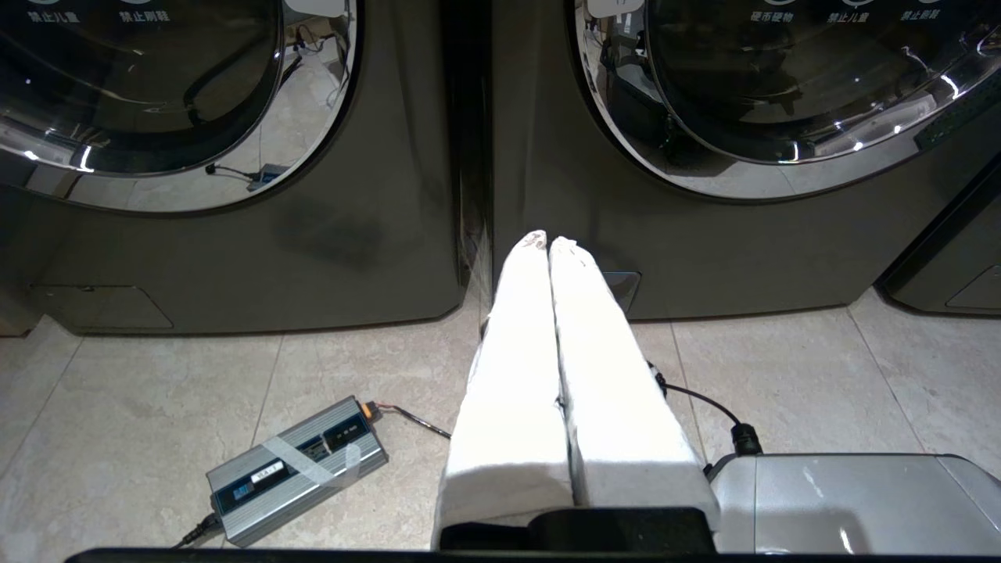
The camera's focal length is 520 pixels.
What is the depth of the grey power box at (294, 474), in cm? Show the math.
Actual span ≈ 10.6 cm
Opposite edges: (274, 437), (312, 506)
Span in pixels = √((312 − 274)² + (506 − 437)²) = 79 px
Depth = focal length × actual span / span in pixels = 520 × 10.6 / 79 = 69.8 cm
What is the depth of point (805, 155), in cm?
60.4
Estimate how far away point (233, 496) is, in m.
0.653
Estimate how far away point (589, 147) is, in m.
0.590
